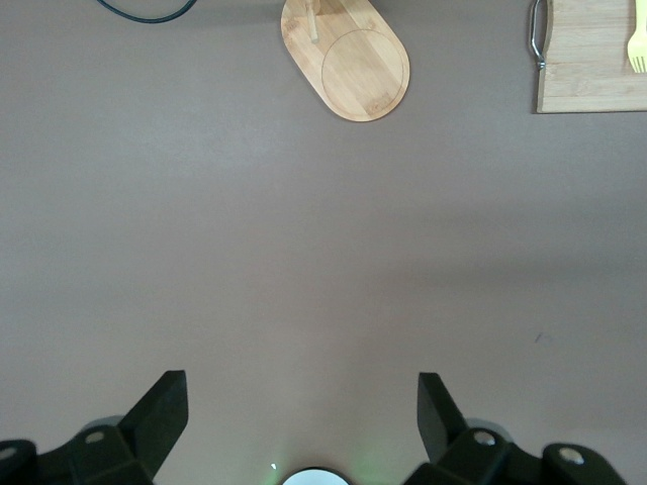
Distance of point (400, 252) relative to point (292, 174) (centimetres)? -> 21.3 cm.
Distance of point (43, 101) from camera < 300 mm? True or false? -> False.
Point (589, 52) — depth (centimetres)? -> 55.0 cm.
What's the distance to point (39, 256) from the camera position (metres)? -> 0.657 m.
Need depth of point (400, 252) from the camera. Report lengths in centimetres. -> 63.3 cm.
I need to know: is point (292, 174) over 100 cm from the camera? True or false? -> False.
